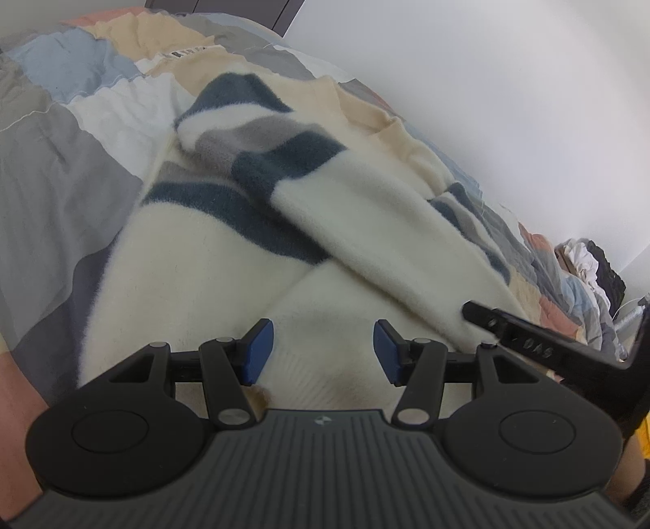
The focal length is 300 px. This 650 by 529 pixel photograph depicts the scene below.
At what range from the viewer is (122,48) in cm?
32.7

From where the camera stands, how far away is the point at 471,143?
3.836 ft

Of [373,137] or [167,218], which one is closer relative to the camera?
[167,218]

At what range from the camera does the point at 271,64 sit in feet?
1.791

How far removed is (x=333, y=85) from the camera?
0.453 m

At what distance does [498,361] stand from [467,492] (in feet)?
0.190

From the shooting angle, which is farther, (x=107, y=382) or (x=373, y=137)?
(x=373, y=137)

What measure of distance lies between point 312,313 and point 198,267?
2.82 inches

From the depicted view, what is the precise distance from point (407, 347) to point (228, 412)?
71 mm

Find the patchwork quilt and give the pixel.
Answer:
[61, 179]

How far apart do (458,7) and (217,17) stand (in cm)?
91.9

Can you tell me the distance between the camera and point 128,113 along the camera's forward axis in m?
0.258

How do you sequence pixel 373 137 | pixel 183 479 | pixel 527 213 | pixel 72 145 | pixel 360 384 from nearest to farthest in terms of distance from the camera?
pixel 183 479 < pixel 360 384 < pixel 72 145 < pixel 373 137 < pixel 527 213

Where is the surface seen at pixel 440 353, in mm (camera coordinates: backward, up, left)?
(-94, -32, -39)

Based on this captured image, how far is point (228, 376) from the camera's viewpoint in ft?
0.258

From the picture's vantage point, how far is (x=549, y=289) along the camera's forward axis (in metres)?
0.671

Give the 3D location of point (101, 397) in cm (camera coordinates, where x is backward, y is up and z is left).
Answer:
(-5.6, -3.5, 5.5)

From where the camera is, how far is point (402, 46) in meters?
1.020
